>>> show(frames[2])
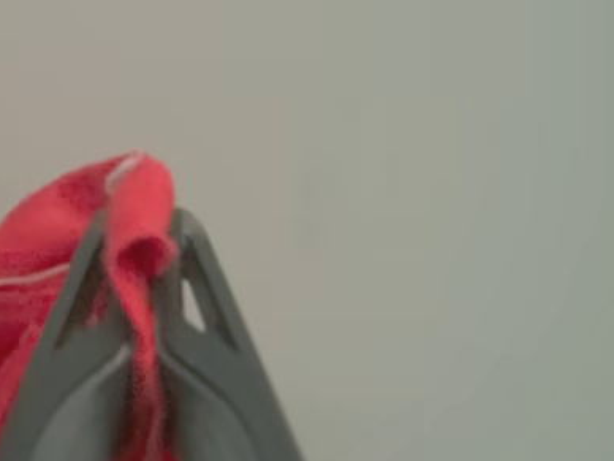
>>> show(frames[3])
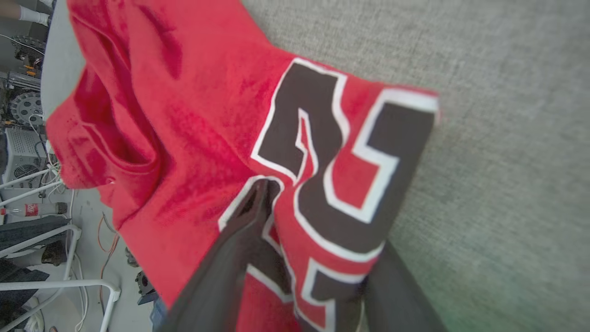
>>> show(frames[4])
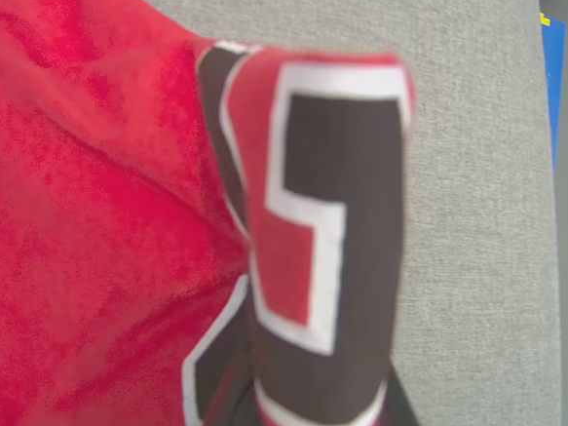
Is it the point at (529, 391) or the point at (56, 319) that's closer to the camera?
the point at (56, 319)
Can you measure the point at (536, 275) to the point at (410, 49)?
~12.3 centimetres
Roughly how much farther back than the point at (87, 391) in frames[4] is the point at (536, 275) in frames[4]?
~7.2 centimetres
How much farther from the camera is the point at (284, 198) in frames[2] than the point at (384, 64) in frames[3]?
30.4 centimetres
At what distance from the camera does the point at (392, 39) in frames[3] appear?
~6.7 centimetres
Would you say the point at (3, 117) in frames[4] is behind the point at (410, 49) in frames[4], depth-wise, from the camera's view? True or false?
false
